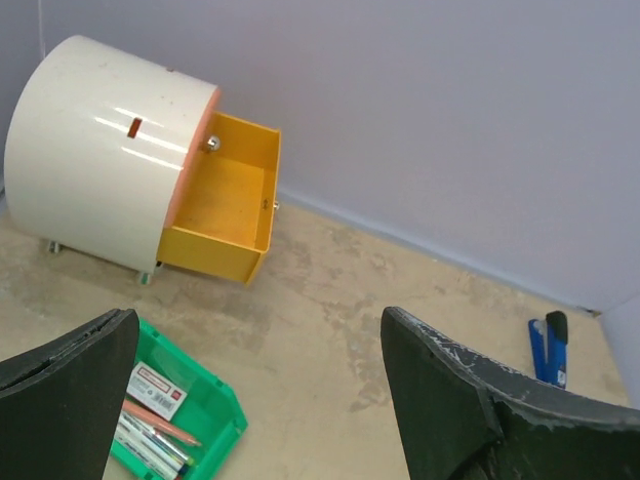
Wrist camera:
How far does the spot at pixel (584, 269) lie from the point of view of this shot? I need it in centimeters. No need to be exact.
About 91cm from the camera.
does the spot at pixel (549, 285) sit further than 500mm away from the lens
Yes.
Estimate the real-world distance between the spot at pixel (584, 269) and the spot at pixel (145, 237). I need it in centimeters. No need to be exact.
Just about 85cm.
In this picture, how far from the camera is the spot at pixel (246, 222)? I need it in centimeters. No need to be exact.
The camera is 57cm from the spot at pixel (246, 222).
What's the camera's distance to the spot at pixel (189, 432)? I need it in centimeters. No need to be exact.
Maybe 50cm.
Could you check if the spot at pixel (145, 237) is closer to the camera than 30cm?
No.
